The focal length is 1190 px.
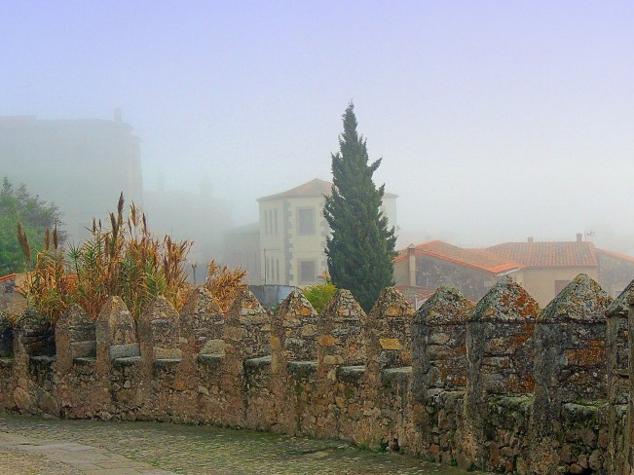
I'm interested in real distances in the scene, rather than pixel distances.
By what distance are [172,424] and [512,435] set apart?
7767 millimetres

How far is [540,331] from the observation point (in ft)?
33.0

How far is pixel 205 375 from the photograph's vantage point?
16836mm

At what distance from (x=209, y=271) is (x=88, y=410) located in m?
3.86

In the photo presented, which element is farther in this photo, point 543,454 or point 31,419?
point 31,419

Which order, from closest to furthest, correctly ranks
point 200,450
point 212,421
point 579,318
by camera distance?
point 579,318
point 200,450
point 212,421

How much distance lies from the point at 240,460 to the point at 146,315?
5.45 metres

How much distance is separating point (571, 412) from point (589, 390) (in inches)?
13.5

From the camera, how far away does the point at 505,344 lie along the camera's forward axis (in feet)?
35.6

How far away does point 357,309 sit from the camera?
47.5 ft

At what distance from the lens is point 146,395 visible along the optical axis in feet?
58.5

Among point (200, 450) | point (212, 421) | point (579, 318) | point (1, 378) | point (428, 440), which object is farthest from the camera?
point (1, 378)

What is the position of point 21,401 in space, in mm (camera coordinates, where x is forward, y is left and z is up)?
(20253, 5031, -2800)

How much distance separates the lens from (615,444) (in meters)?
8.55

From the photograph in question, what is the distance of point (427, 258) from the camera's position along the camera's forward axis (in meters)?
57.2

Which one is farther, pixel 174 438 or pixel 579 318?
pixel 174 438

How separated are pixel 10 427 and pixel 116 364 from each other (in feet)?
6.04

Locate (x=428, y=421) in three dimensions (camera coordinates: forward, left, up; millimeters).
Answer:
(11884, -1127, -1858)

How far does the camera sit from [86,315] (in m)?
19.7

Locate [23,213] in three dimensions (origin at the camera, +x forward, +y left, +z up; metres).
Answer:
(66.64, 16.39, 1.33)

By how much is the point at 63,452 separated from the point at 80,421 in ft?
13.8

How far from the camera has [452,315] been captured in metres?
11.8
